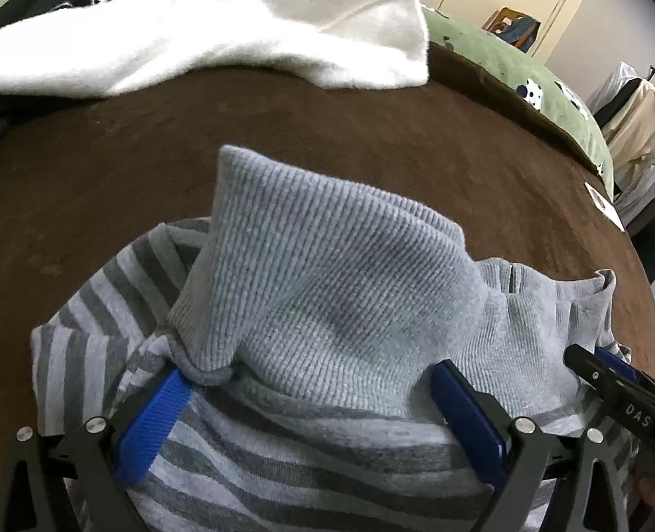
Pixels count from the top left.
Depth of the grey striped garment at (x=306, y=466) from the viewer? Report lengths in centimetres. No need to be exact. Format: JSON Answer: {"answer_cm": 8}
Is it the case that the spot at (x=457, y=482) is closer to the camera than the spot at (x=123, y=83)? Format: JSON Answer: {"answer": true}
